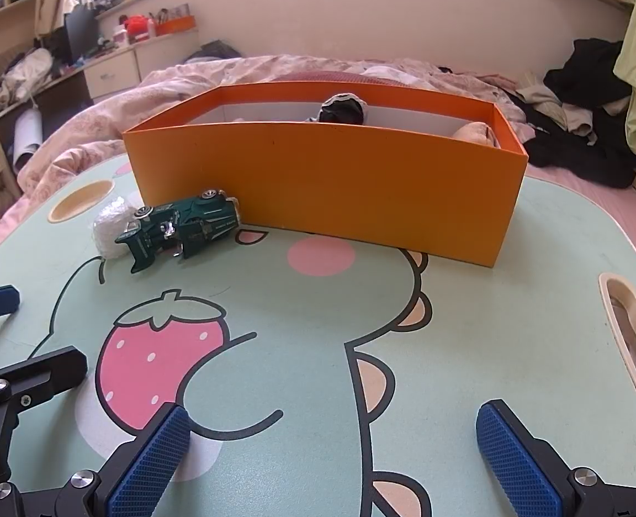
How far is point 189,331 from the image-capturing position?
0.143 m

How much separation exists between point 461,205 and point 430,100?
5.01 inches

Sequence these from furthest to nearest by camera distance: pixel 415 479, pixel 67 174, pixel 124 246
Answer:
1. pixel 67 174
2. pixel 124 246
3. pixel 415 479

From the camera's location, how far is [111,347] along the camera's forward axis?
13.7 centimetres

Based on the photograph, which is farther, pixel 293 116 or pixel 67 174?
pixel 67 174

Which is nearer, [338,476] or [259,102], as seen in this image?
[338,476]

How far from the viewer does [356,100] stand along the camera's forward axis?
232 millimetres

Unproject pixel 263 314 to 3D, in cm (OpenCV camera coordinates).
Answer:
(-2.4, 2.4, 15.0)

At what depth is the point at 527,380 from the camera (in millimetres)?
117

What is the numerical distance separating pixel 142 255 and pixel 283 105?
180mm

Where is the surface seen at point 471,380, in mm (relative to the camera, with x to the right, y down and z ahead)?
(61, 47, 119)

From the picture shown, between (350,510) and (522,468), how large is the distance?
0.176 ft

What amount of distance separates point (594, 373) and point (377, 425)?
0.376ft

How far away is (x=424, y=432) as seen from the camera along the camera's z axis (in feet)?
0.339

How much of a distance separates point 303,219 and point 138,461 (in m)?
0.149

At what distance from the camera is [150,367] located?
0.421 feet

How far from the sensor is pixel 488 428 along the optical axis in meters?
0.092

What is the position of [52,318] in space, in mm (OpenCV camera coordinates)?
(-158, 29, 155)

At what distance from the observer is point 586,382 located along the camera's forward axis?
114 millimetres

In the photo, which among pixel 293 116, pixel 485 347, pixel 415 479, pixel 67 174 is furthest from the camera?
pixel 67 174

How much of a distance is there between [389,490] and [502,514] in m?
0.041

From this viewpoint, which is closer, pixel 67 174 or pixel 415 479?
pixel 415 479

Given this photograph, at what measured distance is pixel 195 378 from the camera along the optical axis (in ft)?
0.407
